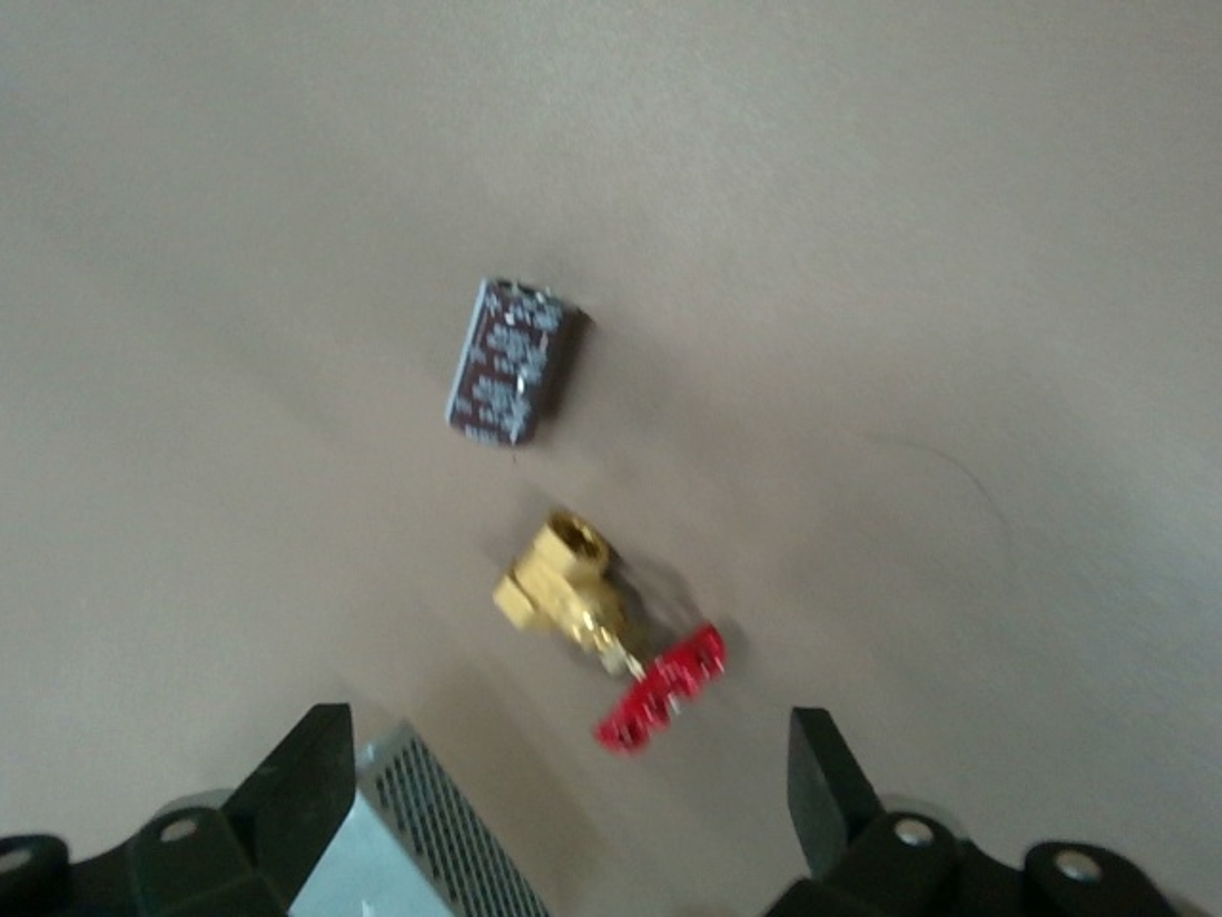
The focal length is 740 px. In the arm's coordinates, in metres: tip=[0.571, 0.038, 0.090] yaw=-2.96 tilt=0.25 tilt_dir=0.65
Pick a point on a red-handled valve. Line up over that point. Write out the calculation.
Red-handled valve: at (676, 677)
Where the gripper would land: (649, 592)
Offset right in the picture: about 0.016 m
Offset up in the picture: about -0.009 m
Picture right, in the arm's axes = (cos(yaw), sin(yaw)) = (cos(-2.96), sin(-2.96)) = (-0.984, -0.181)
Picture up, in the arm's axes = (-sin(yaw), cos(yaw)) = (0.181, -0.984)
Move = offset right * picture right + offset up * picture up = 0.016 * (-0.984, -0.181) + (-0.009) * (0.181, -0.984) = (-0.017, 0.006) m
Target = tip + move = (0.571, 0.038) + (-0.017, 0.006) = (0.554, 0.044) m
Distance to move = sqrt((-0.017)^2 + 0.006^2) = 0.018 m
Lined up already (within 0.02 m)? 0.018 < 0.02, so yes
